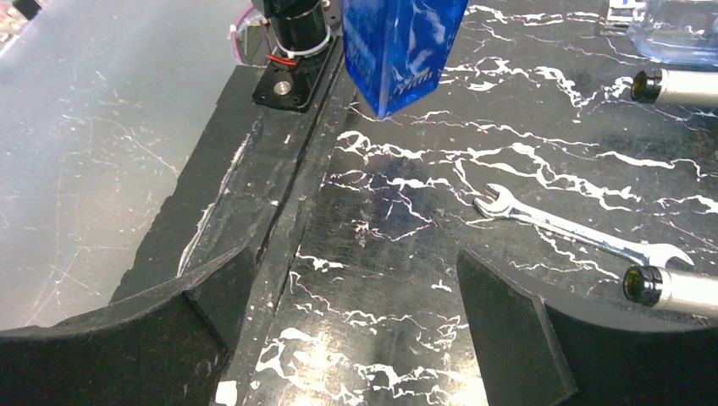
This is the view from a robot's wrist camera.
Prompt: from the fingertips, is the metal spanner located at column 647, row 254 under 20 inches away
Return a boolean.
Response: True

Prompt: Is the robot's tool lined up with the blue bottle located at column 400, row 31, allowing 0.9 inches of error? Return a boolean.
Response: False

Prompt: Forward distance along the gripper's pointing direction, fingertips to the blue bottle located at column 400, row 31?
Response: 4.9 inches.

